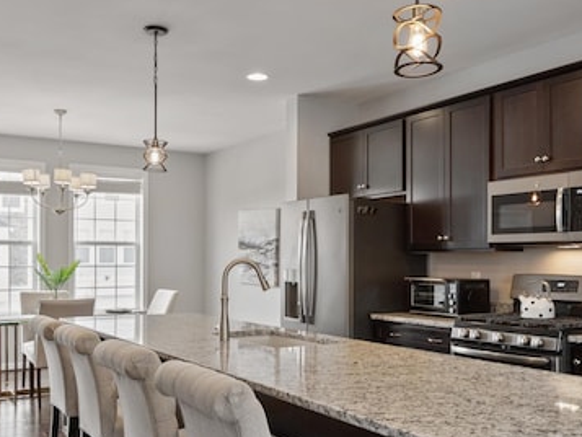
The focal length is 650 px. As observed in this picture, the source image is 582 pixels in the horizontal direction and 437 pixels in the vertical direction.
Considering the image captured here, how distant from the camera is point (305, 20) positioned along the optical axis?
3917 millimetres

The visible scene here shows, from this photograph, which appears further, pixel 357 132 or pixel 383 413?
pixel 357 132

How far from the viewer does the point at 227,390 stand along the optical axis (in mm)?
1507

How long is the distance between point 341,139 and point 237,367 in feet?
12.2

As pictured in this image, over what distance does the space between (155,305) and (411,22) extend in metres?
5.60

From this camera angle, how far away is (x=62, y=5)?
12.0ft

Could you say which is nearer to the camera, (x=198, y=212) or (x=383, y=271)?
(x=383, y=271)

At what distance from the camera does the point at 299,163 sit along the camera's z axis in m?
5.62

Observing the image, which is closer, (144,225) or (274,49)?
(274,49)

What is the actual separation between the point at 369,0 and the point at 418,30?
5.41 feet

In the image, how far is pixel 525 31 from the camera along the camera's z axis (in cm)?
410

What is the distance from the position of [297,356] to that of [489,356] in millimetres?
1666

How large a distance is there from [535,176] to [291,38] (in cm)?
176

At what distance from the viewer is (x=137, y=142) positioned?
25.7 ft

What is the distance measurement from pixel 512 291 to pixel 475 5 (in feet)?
6.24

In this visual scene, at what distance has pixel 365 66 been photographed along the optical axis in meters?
4.83

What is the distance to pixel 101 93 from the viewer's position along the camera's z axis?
5.56 meters

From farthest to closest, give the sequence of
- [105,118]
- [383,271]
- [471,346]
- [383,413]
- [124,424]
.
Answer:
1. [105,118]
2. [383,271]
3. [471,346]
4. [124,424]
5. [383,413]

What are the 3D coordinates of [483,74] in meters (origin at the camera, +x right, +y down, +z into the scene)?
(1.40, -1.04, 4.78)

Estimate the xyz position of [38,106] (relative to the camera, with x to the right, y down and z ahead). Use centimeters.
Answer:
(-233, -102, 604)

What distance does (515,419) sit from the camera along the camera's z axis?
4.86 feet

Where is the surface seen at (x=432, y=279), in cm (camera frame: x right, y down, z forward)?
(102, 44, 465)

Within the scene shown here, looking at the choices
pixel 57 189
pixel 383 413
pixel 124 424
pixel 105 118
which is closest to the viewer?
pixel 383 413
